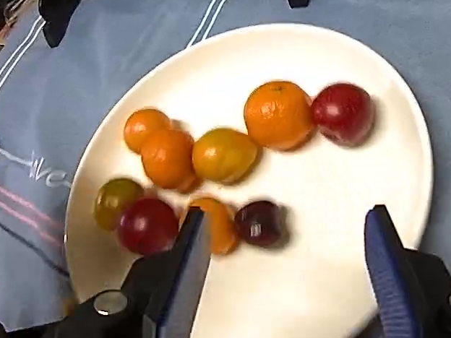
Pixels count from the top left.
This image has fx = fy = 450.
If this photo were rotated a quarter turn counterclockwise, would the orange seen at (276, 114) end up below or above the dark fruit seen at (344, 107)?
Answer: below
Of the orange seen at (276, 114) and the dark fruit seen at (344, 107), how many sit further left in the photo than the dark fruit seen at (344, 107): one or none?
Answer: one
